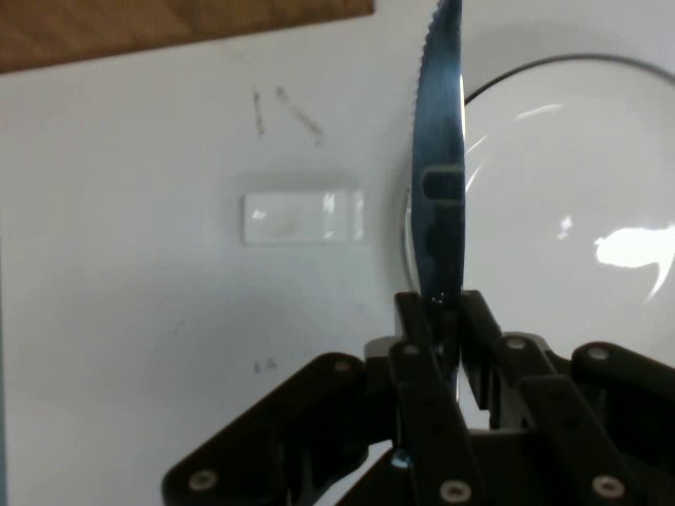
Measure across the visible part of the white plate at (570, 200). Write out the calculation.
Actual span ~ 16.6 cm
Edges: (570, 61), (570, 353)
Span in the image = 353 - 61 = 292 px
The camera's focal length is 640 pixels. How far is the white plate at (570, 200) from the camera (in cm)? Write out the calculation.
Depth = focal length * actual span / span in the image = 640 * 16.6 / 292 = 36.4 cm
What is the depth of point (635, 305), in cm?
36.9
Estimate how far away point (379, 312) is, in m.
0.38
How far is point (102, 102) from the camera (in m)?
0.42
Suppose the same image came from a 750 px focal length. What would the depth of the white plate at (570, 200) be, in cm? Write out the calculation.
Depth = focal length * actual span / span in the image = 750 * 16.6 / 292 = 42.6 cm
